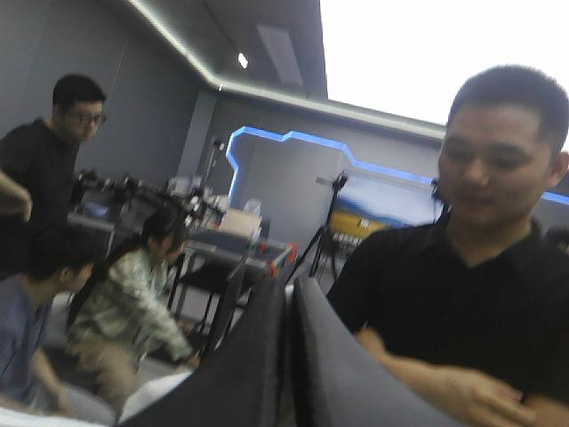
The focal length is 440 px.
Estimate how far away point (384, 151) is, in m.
4.08
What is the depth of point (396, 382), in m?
0.07
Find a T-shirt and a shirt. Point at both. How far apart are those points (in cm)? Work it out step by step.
T-shirt: pixel (22, 325), depth ~ 129.6 cm
Shirt: pixel (492, 318), depth ~ 59.2 cm
Offset across the image ~ 106.5 cm
Depth offset = 129.6 - 59.2 = 70.4 cm
Distance = sqrt(offset across the image**2 + depth offset**2) = sqrt(106.5**2 + 70.4**2) = 127.7 cm
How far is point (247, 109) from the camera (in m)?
4.32
